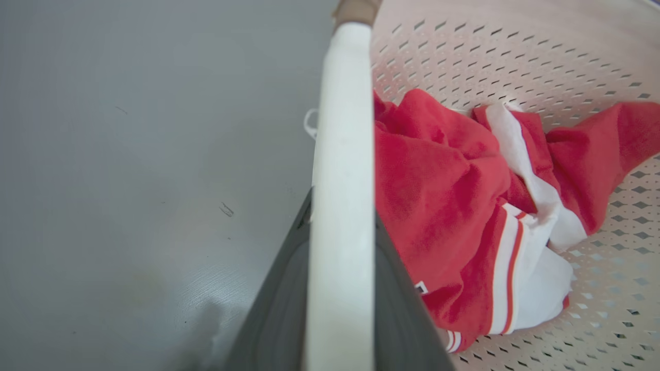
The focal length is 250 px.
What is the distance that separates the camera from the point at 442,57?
169 millimetres

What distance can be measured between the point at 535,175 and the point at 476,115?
0.226ft

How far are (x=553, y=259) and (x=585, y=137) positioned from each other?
0.095 m

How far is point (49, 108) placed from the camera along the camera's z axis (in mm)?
218

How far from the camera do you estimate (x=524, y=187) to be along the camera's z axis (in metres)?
0.176

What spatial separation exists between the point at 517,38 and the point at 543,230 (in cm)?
12.7

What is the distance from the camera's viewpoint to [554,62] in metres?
0.174

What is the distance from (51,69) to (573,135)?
0.459m

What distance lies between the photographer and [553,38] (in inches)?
6.28

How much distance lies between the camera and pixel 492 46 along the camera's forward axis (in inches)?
6.47

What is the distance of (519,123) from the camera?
194 mm

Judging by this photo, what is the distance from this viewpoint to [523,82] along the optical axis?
191 millimetres

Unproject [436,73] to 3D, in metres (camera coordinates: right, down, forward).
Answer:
(0.078, -0.075, 0.180)

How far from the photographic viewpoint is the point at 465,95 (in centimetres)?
20.3

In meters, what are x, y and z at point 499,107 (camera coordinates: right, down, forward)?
(0.139, -0.057, 0.202)

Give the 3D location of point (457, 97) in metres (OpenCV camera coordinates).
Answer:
(0.105, -0.066, 0.205)
